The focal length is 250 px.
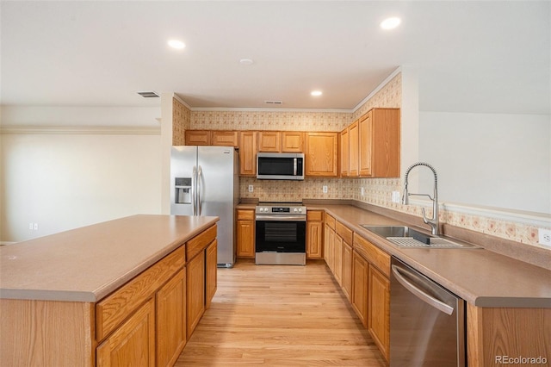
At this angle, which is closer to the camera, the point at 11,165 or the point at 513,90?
the point at 513,90

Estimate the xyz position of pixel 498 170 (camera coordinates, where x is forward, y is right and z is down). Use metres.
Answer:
(4.61, 4.06, -0.24)

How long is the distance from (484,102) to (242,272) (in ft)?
15.3

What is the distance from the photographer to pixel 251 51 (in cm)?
243

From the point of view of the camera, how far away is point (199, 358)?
1.83 meters

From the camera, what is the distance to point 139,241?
154 centimetres

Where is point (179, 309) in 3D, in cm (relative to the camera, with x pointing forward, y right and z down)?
(167, -64, 83)

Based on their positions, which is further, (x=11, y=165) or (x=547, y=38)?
(x=11, y=165)

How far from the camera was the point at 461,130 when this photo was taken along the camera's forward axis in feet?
15.2

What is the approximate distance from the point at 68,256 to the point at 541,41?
3.90 metres

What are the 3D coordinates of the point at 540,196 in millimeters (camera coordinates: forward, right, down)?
(4598, 4814, 243)

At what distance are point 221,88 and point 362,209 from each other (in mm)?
2659

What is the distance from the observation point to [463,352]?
3.37ft

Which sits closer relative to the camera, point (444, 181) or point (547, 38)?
point (547, 38)

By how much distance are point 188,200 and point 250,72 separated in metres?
1.96

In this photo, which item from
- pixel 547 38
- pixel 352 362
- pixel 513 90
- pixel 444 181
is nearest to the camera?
pixel 352 362

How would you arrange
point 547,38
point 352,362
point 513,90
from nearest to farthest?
1. point 352,362
2. point 547,38
3. point 513,90

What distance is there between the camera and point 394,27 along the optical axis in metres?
2.02

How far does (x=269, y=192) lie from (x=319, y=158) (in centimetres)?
105

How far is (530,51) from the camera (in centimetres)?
244

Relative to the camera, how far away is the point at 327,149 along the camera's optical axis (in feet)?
13.7

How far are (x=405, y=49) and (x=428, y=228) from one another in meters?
1.66

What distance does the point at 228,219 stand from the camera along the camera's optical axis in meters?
3.70
